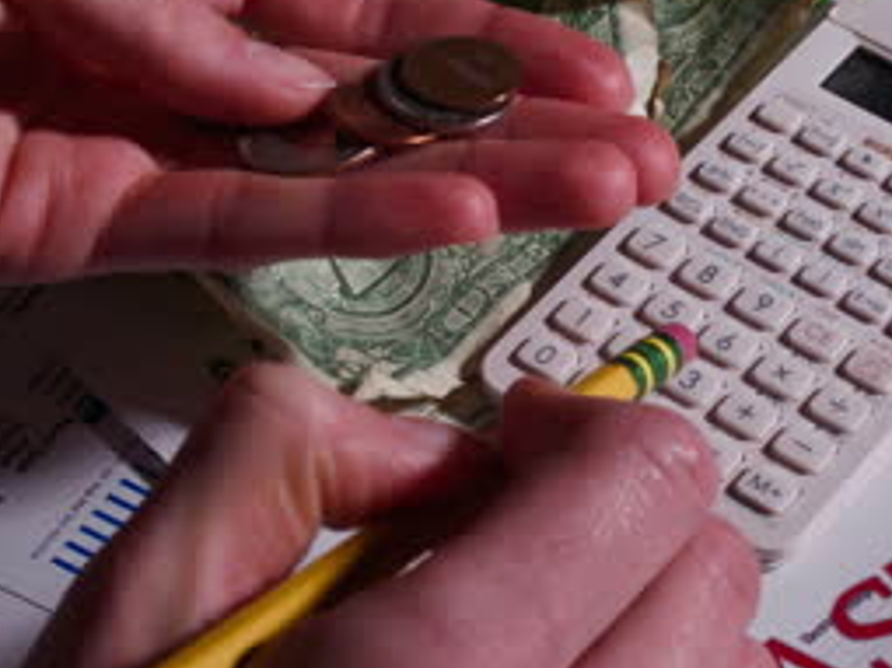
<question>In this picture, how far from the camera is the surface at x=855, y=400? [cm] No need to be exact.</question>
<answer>49 cm.</answer>
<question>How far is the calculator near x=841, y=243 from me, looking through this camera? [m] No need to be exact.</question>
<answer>0.51 m.</answer>
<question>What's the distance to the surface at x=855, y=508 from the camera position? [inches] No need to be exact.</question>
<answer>19 in.</answer>
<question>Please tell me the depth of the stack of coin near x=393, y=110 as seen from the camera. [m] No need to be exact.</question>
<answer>0.48 m.</answer>
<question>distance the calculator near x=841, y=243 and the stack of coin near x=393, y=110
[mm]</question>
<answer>90 mm.</answer>
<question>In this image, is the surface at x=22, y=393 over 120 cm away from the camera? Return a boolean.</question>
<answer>False</answer>
